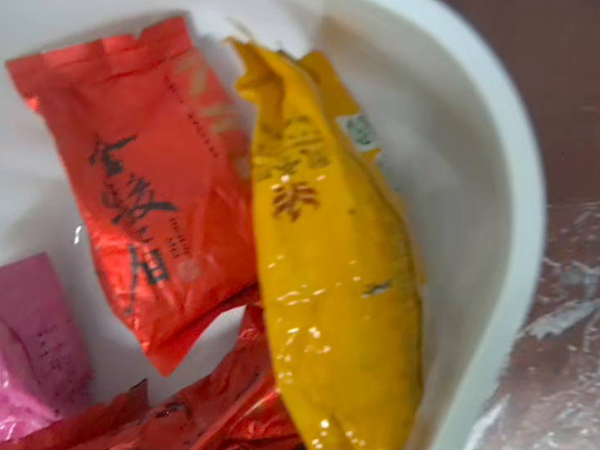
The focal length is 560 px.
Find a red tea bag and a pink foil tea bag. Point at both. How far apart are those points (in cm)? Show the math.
Red tea bag: pixel (131, 103), depth ≈ 16.9 cm
Pink foil tea bag: pixel (4, 381), depth ≈ 15.8 cm
Offset across the image ≈ 8.2 cm
Depth offset = 16.9 − 15.8 = 1.1 cm
Distance = √(offset across the image² + depth offset²) = √(8.2² + 1.1²) = 8.3 cm
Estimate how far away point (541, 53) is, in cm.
16.7
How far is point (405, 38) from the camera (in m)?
0.119
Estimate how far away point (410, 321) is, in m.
0.135
